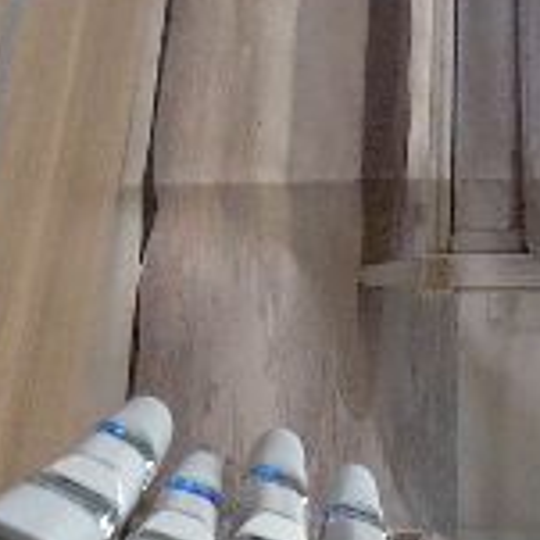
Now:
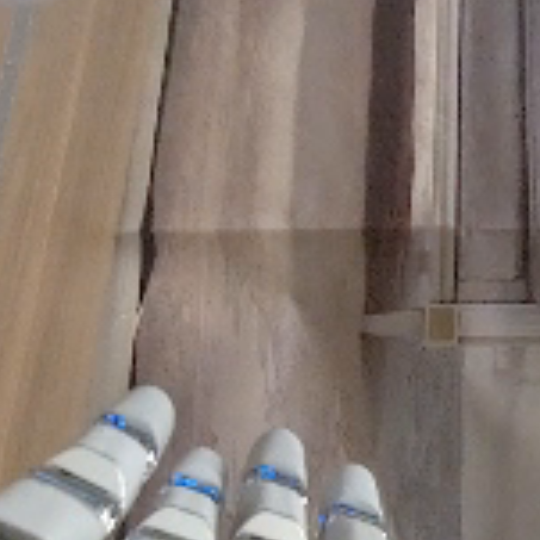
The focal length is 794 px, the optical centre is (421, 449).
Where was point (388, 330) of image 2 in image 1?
[385, 280]
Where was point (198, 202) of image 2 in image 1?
[198, 155]
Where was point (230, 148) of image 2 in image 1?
[230, 102]
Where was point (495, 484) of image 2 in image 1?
[490, 430]
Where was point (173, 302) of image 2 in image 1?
[174, 253]
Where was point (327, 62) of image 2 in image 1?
[324, 17]
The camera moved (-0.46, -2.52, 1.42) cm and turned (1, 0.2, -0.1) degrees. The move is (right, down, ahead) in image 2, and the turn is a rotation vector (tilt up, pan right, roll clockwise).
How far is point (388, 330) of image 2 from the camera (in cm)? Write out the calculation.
Same point in image 1: (385, 280)
Lens distortion: small, but non-square pixels can throw off triangulation
Estimated depth ≈ 57.8 cm
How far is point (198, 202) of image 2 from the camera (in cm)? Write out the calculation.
Same point in image 1: (198, 155)
Lens distortion: small, but non-square pixels can throw off triangulation
Estimated depth ≈ 59.7 cm
